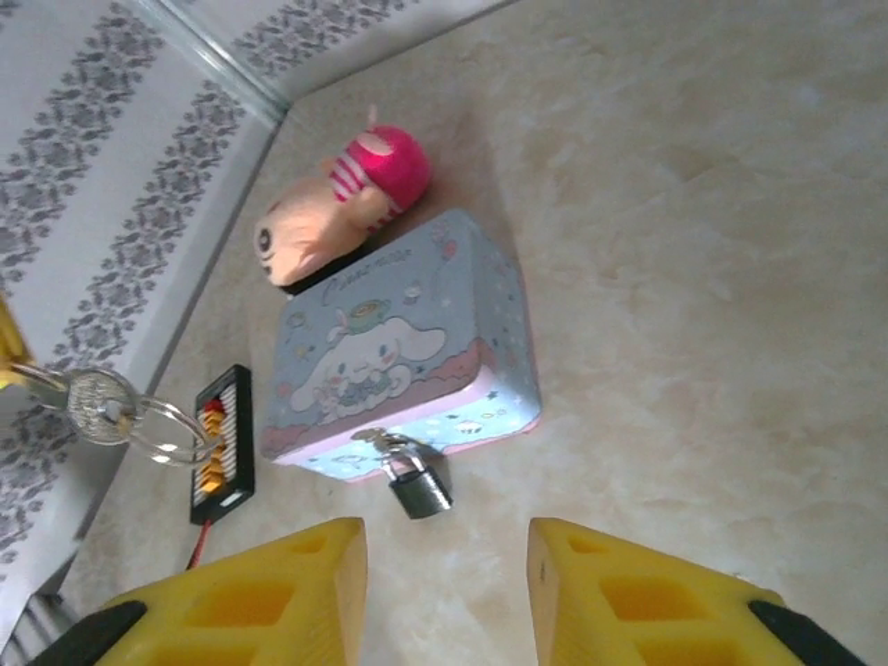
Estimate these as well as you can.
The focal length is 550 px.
Which has the shorter real-world length, the plush toy or the padlock?
A. the padlock
B. the plush toy

A. the padlock

If the plush toy were slid to the pale blue cartoon tin @ (x=408, y=343), which way would it move in the image, down or up?
A. down
B. up

A. down

Vertically in the frame, which direction is the plush toy from the padlock: down or up?
A. up
B. down

A. up

